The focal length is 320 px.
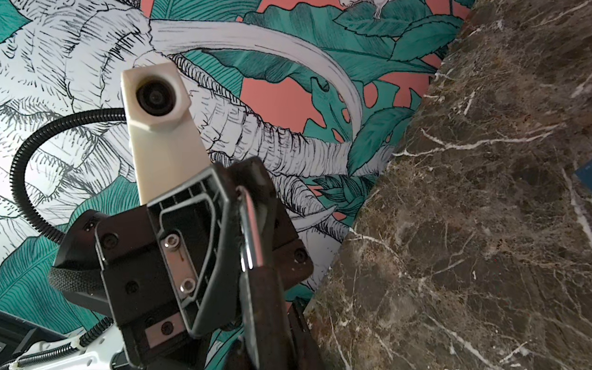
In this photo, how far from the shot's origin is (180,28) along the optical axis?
0.555 metres

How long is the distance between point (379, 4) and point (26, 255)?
0.840 m

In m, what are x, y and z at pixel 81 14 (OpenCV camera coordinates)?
(-0.378, -0.281, 0.511)

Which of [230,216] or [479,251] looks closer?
[230,216]

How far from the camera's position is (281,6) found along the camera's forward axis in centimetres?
59.1

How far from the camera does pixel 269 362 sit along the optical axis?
7.7 centimetres

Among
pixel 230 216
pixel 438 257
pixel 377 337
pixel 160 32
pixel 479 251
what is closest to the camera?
pixel 230 216

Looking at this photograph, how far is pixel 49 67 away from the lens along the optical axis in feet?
1.693

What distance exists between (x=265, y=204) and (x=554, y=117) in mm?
409

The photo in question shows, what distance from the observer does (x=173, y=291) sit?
6.08 inches

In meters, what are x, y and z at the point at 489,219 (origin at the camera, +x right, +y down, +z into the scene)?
(0.222, 0.036, 0.389)

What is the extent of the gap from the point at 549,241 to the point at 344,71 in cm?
43.8

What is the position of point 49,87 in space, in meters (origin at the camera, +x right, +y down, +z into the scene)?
(-0.443, -0.163, 0.523)

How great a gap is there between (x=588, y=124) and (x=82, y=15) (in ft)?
2.365

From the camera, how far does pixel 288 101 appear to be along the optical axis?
2.061 ft

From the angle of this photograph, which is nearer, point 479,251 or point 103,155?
point 479,251

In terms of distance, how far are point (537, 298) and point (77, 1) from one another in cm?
74.4

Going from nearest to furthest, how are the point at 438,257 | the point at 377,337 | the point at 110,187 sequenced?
the point at 438,257, the point at 377,337, the point at 110,187

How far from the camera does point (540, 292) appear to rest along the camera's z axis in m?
0.312

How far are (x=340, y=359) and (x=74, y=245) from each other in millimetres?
427

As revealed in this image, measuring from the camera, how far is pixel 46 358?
0.284 m

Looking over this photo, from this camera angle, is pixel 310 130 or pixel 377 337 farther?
pixel 310 130

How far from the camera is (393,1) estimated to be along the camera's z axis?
64.2 centimetres
